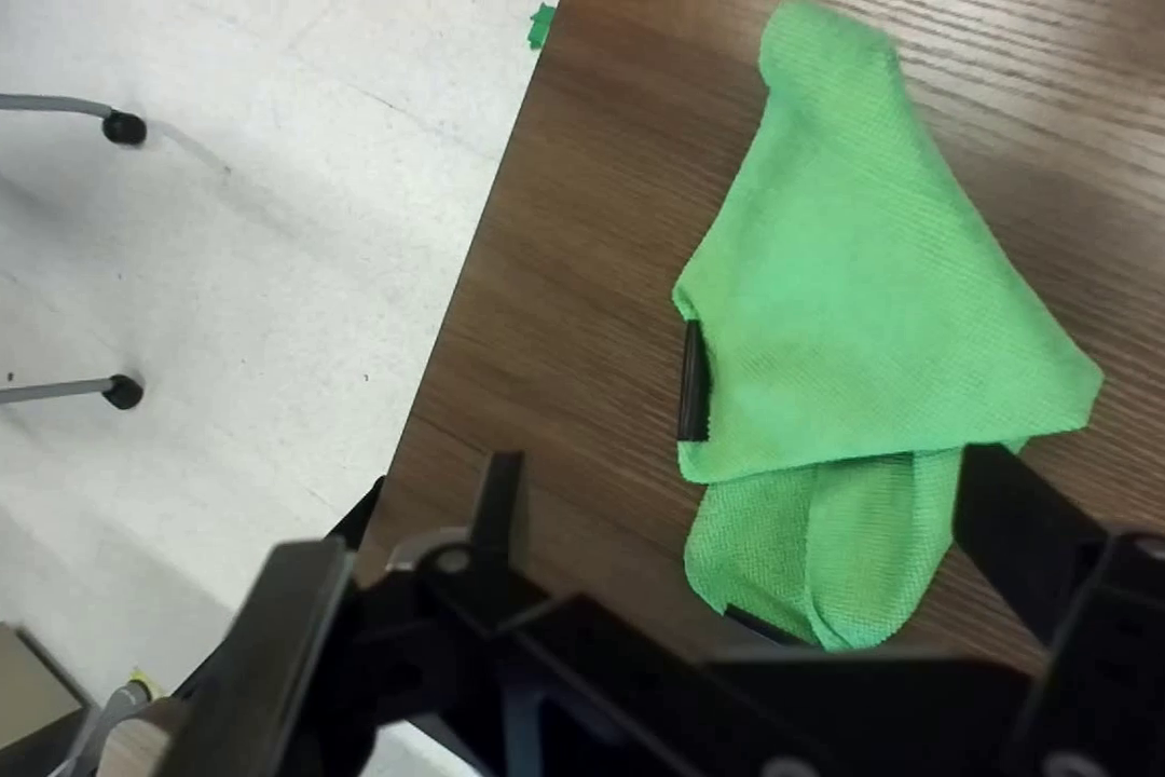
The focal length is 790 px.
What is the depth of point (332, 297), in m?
1.228
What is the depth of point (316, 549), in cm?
11.5
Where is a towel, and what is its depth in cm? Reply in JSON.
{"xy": [871, 291], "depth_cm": 27.6}
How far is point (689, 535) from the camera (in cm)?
32.8
